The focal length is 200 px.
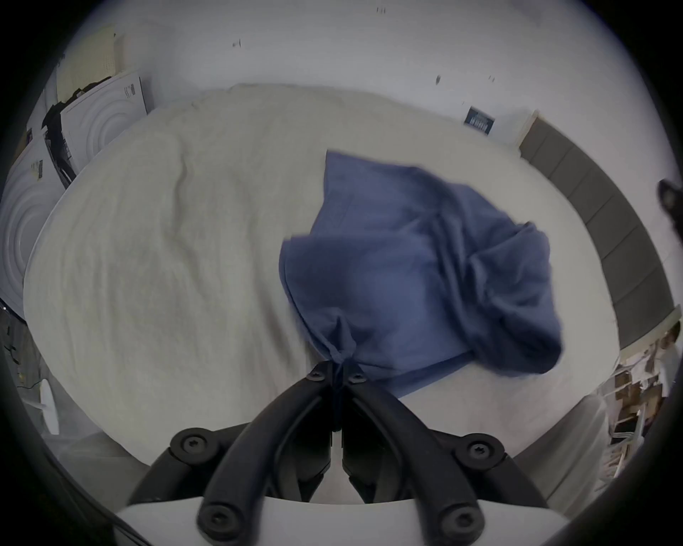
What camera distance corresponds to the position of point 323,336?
0.13 meters

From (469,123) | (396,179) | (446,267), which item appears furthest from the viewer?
(469,123)

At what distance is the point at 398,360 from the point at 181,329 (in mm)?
173

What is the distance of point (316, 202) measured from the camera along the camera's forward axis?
8.15 inches

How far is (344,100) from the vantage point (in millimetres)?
475

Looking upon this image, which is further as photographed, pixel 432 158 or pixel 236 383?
pixel 432 158

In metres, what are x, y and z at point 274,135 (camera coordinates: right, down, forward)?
(-0.113, -0.232, 0.277)

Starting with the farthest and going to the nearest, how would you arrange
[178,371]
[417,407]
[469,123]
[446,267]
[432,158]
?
[469,123] > [432,158] > [446,267] > [417,407] > [178,371]

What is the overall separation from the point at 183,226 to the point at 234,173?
97 millimetres

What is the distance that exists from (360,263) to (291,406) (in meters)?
0.13

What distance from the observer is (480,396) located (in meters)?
0.14

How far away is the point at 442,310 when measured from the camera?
0.17m

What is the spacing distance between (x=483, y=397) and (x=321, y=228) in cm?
23.1

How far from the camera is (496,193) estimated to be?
0.32 meters

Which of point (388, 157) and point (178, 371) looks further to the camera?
point (388, 157)

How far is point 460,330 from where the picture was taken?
0.543 feet

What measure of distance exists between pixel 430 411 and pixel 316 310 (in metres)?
0.13

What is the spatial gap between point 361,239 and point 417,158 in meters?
0.25

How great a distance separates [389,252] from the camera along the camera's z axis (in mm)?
180

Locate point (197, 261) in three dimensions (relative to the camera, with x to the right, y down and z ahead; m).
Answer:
(-0.130, -0.012, 0.152)

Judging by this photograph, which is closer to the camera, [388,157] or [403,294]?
[403,294]

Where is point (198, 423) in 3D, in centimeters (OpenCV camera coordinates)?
(-10.1, 10.5, 9.3)

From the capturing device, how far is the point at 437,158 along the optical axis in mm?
331
